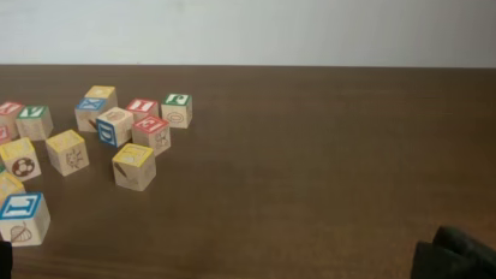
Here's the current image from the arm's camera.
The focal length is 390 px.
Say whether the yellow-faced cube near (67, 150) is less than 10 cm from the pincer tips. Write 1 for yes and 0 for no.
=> 0
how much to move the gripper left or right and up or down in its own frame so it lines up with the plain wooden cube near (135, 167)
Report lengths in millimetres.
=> left by 53 mm, down by 126 mm
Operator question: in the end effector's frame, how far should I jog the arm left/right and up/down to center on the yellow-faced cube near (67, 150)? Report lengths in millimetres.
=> left by 124 mm, down by 127 mm
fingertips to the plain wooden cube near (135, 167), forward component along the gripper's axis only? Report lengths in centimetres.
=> 23.1 cm
